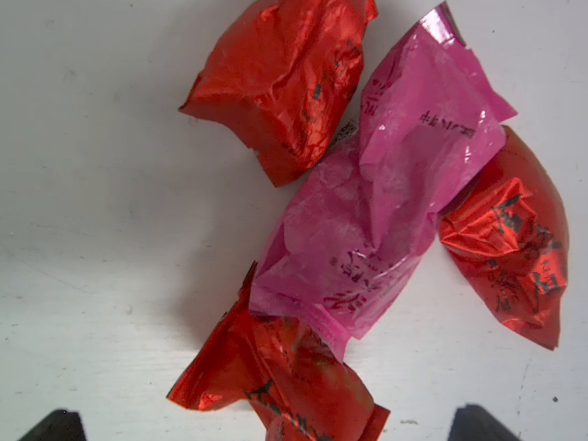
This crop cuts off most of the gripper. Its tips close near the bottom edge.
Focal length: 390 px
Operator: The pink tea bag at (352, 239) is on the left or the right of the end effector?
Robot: I'd say right.
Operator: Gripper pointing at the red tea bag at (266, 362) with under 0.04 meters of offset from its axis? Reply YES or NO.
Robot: YES
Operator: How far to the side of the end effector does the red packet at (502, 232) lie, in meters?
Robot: It's 0.098 meters to the right.
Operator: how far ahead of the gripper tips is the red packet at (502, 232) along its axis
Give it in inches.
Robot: The red packet at (502, 232): 3.2 inches.
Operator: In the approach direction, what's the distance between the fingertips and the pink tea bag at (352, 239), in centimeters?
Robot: Close to 5.4 centimeters.
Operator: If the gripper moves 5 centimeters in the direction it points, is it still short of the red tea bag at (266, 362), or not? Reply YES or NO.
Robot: NO
